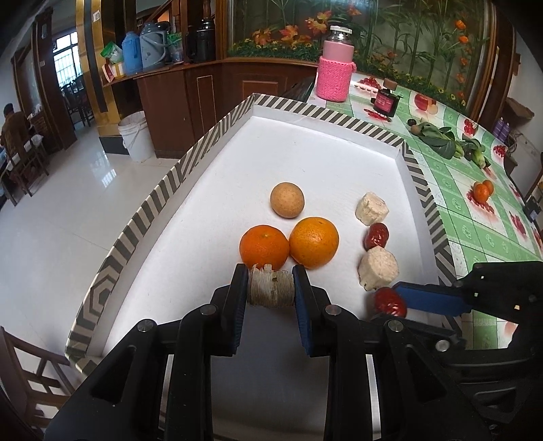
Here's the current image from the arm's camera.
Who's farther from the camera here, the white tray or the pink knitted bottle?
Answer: the pink knitted bottle
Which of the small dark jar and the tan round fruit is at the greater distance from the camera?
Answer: the small dark jar
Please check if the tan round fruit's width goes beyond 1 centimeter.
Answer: yes
